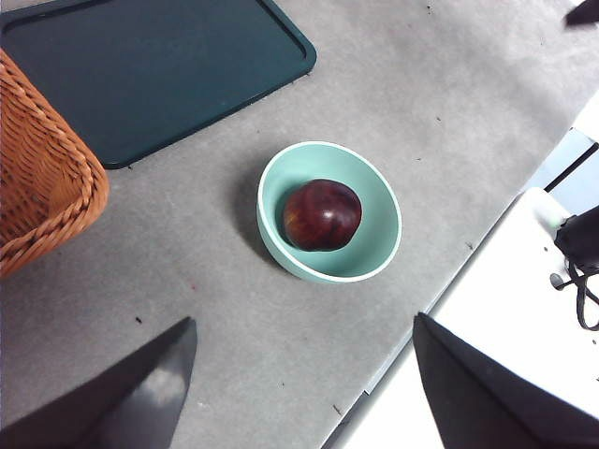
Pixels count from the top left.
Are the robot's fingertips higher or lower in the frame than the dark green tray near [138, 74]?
The robot's fingertips are lower in the frame.
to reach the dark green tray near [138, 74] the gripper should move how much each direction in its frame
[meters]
The fingertips will meet the dark green tray after a gripper-frame move of 0.148 metres to the left, 0.064 metres up and 0.290 metres forward.
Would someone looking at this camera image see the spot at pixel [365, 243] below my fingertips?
No.
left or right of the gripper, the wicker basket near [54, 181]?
Measured against the claw, the wicker basket lies left.
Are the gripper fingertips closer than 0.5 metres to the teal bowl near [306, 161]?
Yes
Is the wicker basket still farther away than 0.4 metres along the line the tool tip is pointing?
No
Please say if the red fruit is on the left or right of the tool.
To grasp the red fruit, the jaws have to slide right.
